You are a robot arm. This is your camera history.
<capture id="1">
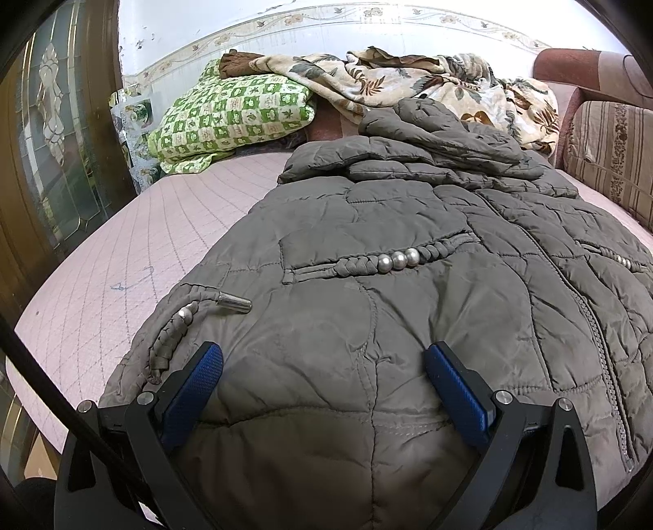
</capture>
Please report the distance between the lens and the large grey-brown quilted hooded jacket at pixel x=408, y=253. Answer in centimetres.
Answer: 14.7 centimetres
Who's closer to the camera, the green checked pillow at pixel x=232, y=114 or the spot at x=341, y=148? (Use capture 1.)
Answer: The spot at x=341, y=148
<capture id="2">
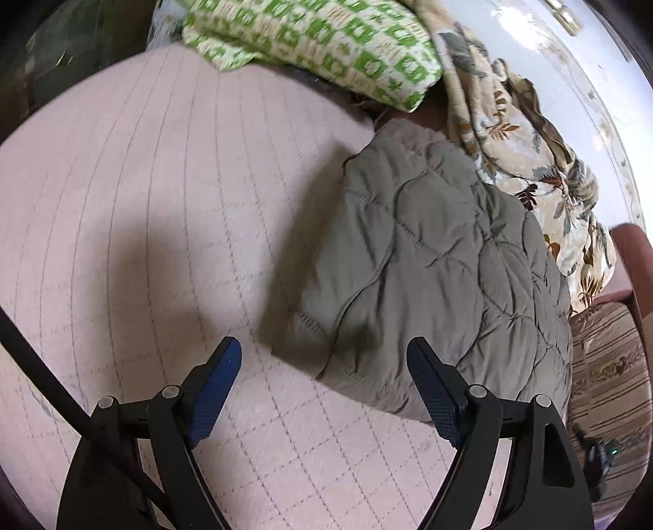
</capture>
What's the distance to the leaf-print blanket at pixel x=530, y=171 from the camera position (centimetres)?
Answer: 35.5 centimetres
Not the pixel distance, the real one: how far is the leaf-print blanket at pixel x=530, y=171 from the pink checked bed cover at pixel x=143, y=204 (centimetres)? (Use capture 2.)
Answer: 62.4 centimetres
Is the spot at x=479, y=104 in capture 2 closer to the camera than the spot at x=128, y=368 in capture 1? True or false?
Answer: False
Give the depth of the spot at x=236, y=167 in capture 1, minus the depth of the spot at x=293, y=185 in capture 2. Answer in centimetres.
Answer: 29.0 centimetres
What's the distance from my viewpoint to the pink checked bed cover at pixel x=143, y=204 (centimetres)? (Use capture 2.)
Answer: 16.9 centimetres
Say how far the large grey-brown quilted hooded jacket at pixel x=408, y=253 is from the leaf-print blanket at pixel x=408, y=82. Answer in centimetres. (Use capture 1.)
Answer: 65.9 centimetres
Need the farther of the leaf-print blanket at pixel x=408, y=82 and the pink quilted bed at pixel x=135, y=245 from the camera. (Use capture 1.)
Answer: The leaf-print blanket
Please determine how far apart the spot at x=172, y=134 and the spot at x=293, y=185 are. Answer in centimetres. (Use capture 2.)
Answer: 15.6 centimetres
